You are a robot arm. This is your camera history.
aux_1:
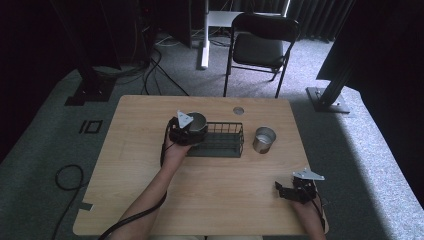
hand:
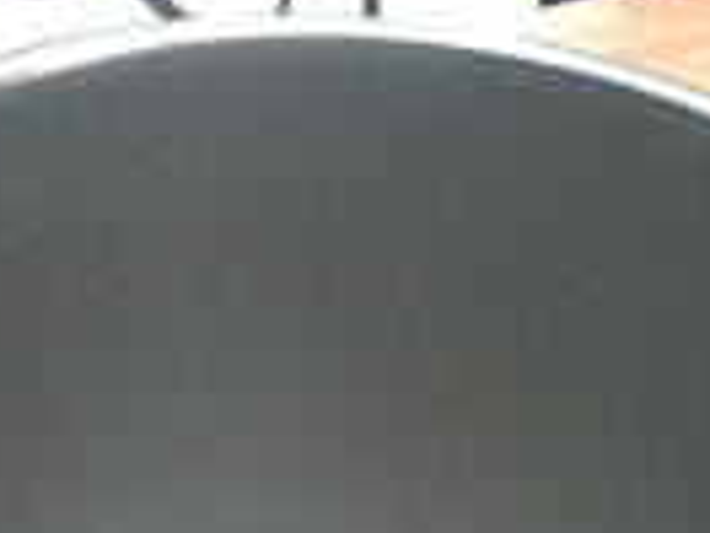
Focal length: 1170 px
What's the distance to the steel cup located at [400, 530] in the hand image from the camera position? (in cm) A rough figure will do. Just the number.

11

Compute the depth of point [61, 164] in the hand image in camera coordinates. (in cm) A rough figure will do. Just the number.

9

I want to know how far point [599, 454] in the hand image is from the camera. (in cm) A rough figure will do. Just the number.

10

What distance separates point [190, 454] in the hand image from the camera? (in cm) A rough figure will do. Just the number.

10

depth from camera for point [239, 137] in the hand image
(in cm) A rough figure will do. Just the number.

9

